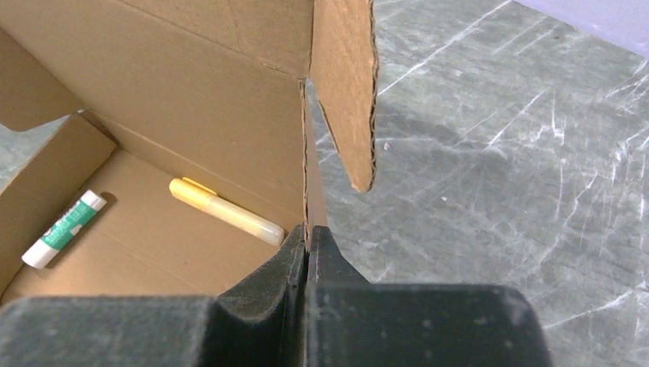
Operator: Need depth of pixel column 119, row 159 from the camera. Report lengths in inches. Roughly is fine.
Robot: 15
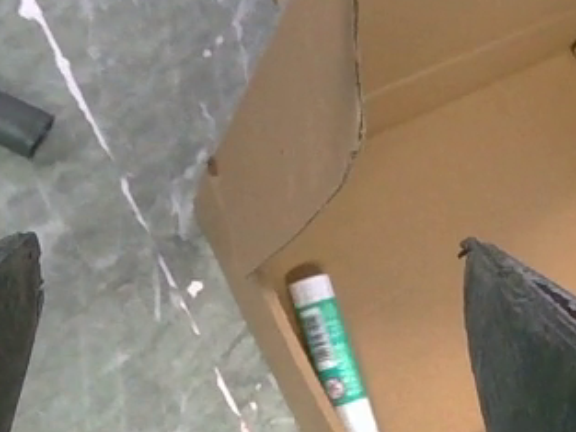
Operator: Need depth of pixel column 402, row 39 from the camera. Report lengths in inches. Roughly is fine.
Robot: 11
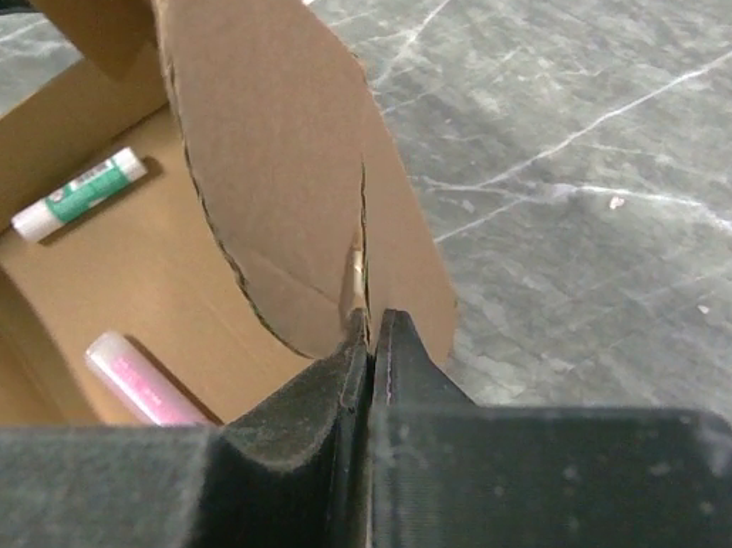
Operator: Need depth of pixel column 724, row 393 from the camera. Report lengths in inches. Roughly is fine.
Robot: 12
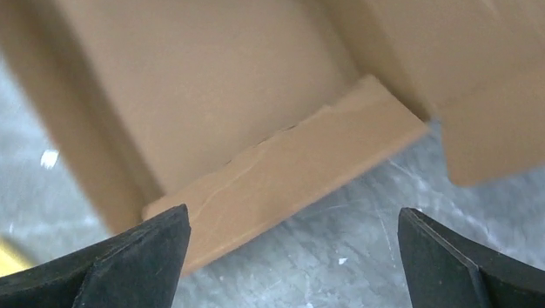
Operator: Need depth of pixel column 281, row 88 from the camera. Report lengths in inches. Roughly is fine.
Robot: 11
